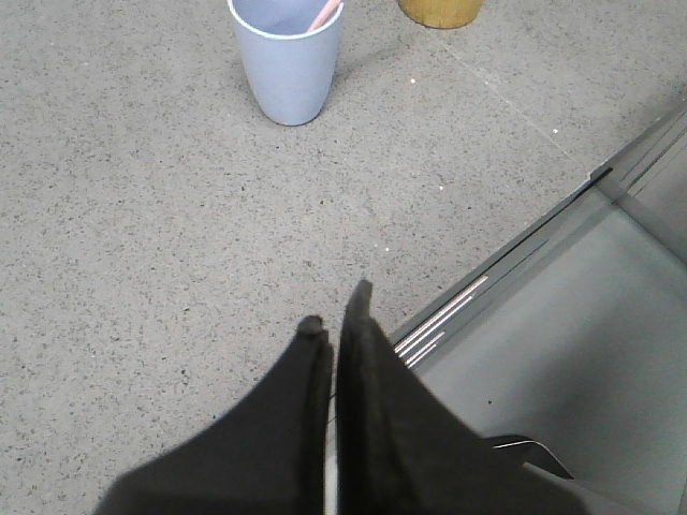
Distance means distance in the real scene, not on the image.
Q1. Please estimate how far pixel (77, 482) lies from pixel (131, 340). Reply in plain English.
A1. Measured in 3D, the distance from pixel (77, 482) to pixel (131, 340) is 8.6 centimetres.

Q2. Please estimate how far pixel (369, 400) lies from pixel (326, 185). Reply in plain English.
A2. Measured in 3D, the distance from pixel (369, 400) to pixel (326, 185) is 34.1 centimetres.

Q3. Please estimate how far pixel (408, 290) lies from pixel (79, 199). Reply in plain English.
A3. Measured in 3D, the distance from pixel (408, 290) to pixel (79, 199) is 25.3 centimetres.

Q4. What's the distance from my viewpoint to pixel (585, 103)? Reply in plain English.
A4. The estimated depth of pixel (585, 103) from the camera is 46.6 centimetres.

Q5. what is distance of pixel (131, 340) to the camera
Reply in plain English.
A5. From where the picture was taken, pixel (131, 340) is about 35.0 centimetres away.

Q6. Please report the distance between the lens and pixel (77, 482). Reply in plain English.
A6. In camera coordinates, pixel (77, 482) has a depth of 31.0 centimetres.

